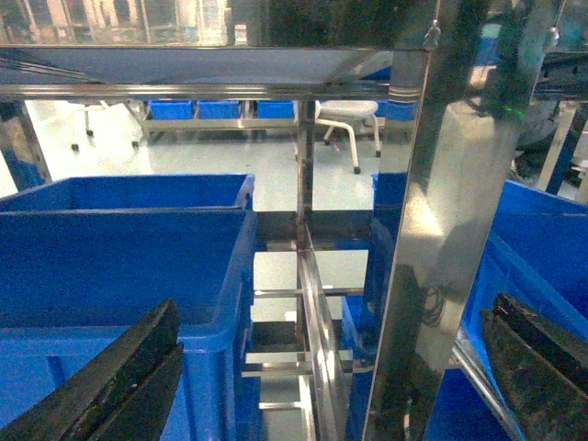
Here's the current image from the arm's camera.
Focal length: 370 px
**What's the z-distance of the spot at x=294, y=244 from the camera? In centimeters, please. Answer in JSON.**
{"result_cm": 98.0}

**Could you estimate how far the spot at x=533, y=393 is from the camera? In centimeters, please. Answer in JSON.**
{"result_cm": 8.5}

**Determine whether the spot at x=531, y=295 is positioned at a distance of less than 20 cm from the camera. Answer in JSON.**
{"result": false}

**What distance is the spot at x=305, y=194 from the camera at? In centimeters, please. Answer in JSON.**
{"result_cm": 95.1}

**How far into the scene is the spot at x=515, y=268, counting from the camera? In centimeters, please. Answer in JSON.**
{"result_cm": 41.5}

